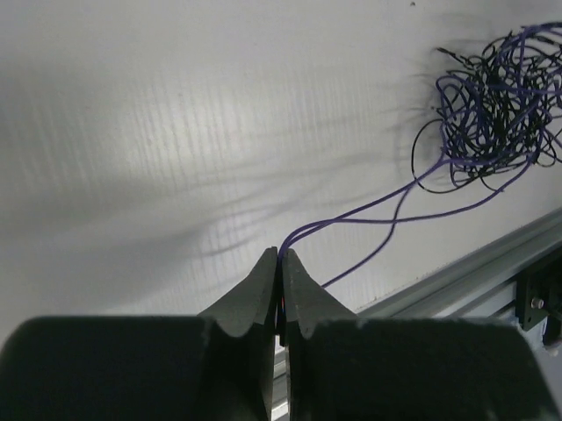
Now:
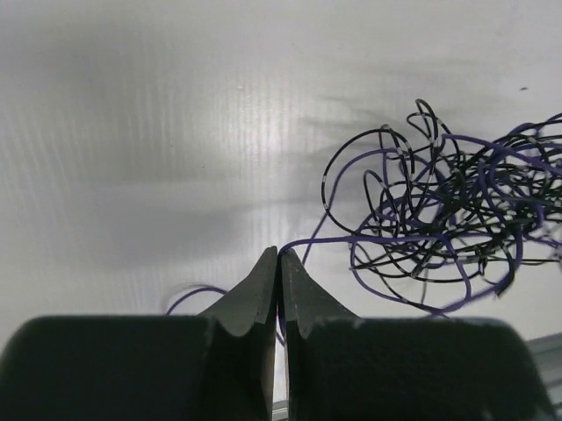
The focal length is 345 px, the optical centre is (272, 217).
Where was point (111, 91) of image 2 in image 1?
out of view
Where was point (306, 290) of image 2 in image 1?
on the gripper
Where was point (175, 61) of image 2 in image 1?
out of view
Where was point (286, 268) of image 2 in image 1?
on the gripper
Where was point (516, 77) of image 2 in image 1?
out of view
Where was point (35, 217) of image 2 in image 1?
out of view
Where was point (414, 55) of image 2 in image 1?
out of view
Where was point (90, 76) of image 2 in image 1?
out of view
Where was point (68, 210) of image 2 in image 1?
out of view
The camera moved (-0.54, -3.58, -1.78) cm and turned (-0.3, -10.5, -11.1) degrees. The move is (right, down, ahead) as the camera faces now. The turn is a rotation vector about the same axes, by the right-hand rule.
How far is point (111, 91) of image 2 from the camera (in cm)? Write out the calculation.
Match in image 1: out of view, so can't triangulate
Depth ≈ 15.2 cm
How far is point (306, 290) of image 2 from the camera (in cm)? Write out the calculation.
Match in image 1: it moves with the camera, so can't triangulate
Depth ≈ 9.6 cm
